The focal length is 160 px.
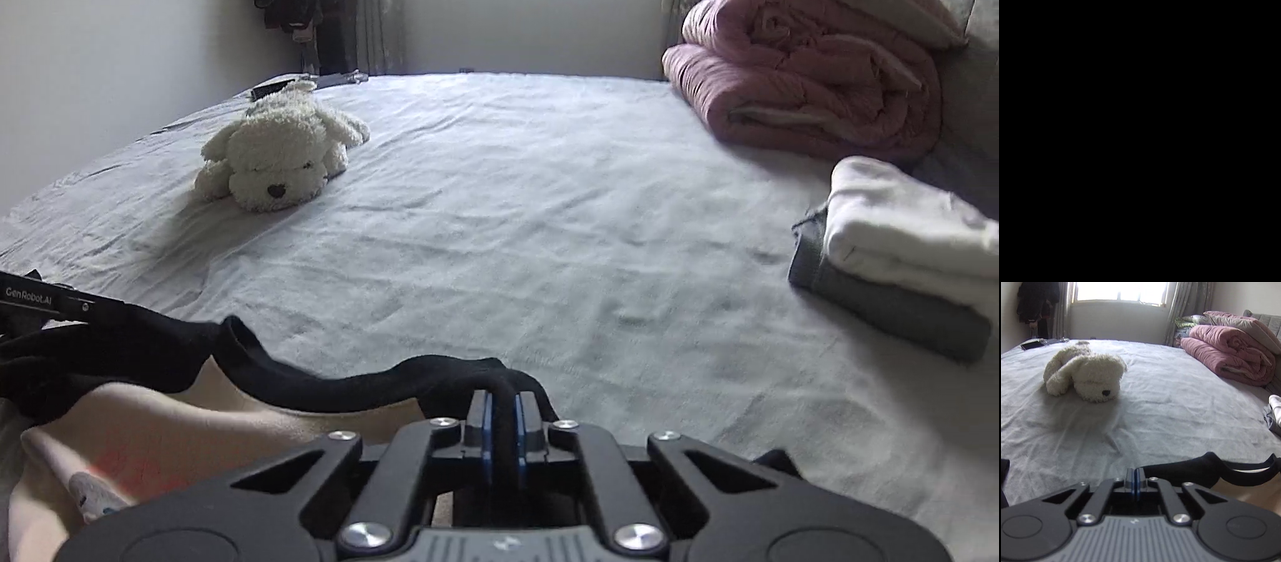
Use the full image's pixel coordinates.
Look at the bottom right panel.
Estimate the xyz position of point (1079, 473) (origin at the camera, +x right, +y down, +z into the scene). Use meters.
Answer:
(-0.087, 0.071, 0.207)

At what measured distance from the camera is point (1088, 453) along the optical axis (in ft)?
0.78

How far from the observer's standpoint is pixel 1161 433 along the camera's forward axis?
1.015 feet

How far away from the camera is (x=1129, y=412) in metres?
0.35

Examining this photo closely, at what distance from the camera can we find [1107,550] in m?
0.04

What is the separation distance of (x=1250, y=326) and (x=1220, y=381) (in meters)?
0.42

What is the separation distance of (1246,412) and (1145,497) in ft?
1.74

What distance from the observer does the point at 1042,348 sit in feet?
2.93

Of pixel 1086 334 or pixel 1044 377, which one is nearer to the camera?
pixel 1044 377

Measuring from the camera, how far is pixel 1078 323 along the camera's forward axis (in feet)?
6.35

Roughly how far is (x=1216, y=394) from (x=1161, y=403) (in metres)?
0.27

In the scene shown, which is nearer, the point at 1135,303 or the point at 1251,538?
the point at 1251,538

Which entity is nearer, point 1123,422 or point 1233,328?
point 1123,422

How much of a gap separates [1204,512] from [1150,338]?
7.997ft

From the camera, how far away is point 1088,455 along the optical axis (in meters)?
0.24

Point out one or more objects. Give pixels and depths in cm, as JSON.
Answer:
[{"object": "grey bed", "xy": [1158, 415], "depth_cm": 35.8}, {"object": "dark phone", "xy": [1032, 345], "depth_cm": 100.5}, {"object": "white plush dog", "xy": [1087, 378], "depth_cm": 34.5}]

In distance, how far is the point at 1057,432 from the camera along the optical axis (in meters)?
0.26

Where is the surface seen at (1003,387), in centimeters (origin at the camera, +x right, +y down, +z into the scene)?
(-46.4, -13.1, 38.9)
